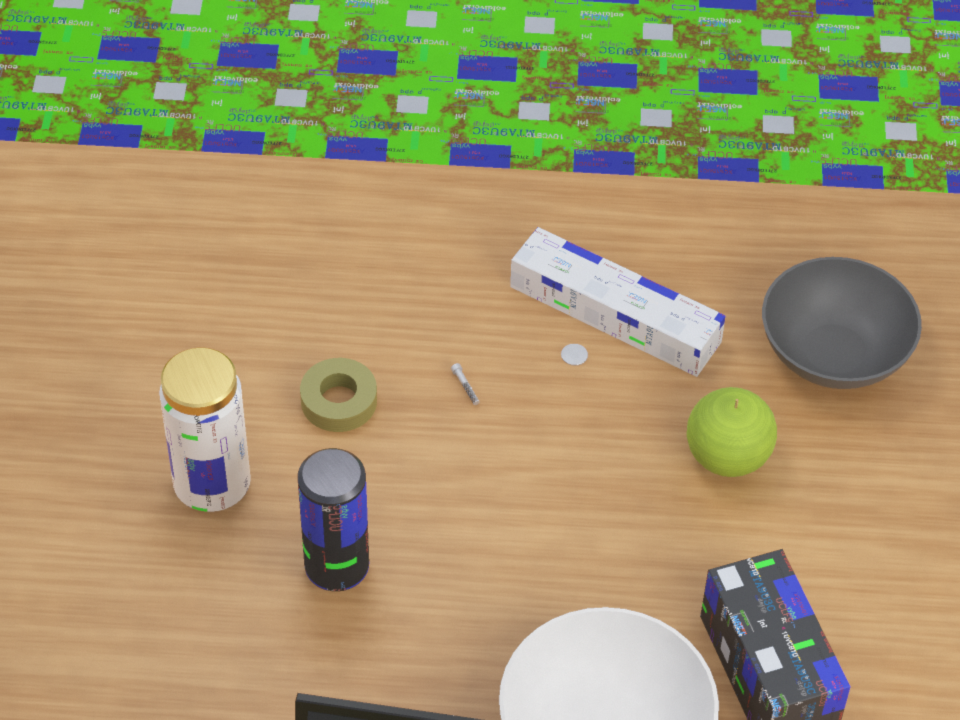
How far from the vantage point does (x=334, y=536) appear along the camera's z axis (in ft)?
6.136

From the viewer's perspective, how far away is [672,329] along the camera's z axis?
2.061m

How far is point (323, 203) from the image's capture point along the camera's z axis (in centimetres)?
219.5

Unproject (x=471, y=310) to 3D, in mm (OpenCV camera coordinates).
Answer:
(-8, -44, 2121)

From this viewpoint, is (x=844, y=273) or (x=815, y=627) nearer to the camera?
(x=815, y=627)

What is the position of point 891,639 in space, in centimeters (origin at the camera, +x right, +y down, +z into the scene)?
(33.1, 22.5, 191.9)

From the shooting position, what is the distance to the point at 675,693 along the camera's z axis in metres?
1.868

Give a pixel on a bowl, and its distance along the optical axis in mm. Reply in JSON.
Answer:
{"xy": [841, 322], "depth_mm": 2113}

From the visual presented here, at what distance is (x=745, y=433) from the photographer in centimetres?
196.4

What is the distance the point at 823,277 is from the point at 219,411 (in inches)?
22.43

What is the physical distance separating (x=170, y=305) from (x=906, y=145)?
1.295 meters

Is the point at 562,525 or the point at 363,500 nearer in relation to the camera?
the point at 363,500

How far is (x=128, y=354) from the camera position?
2084mm

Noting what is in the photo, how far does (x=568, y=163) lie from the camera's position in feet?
10.041

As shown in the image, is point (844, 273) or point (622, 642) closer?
point (622, 642)

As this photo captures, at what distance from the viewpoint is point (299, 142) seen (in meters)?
3.076

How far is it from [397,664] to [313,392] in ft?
0.878

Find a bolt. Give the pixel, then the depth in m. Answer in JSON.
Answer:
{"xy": [464, 382], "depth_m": 2.062}
